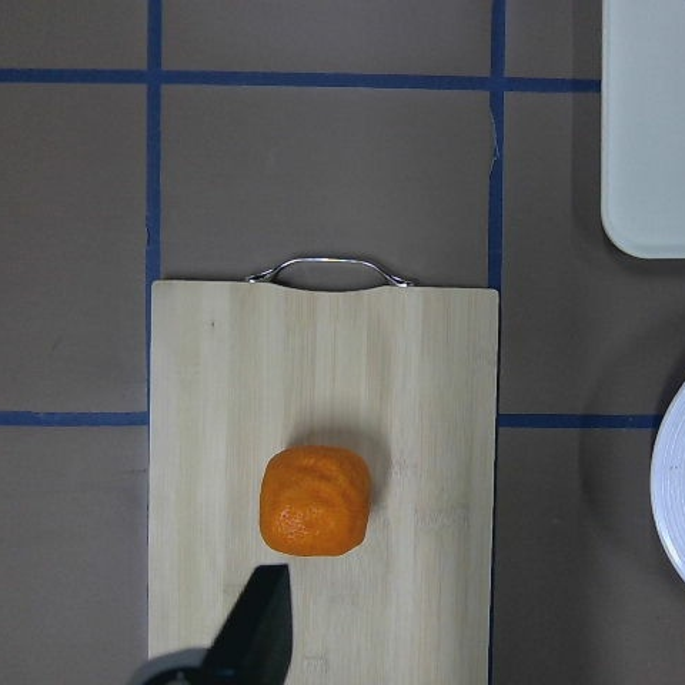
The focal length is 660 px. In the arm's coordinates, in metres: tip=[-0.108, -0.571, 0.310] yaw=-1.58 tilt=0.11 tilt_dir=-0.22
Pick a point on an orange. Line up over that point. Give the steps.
Orange: at (317, 501)
Spot straight below the gripper: (446, 423)
Error right in the picture ≈ -0.081 m
Error up in the picture ≈ -0.037 m
Picture right, in the arm's axes = (cos(yaw), sin(yaw)) = (cos(-1.58), sin(-1.58)) = (-0.009, -1.000)
Picture up, in the arm's axes = (-sin(yaw), cos(yaw)) = (1.000, -0.009)
Move = error right · picture right + error up · picture up = -0.081 · (-0.009, -1.000) + (-0.037) · (1.000, -0.009) = (-0.036, 0.081) m
New position = tip + move = (-0.108, -0.571) + (-0.036, 0.081) = (-0.144, -0.490) m
Length of the move = √((-0.036)² + 0.081²) = 0.089 m
Lined up before moving (within 0.02 m)? 0.089 ≥ 0.02, so no
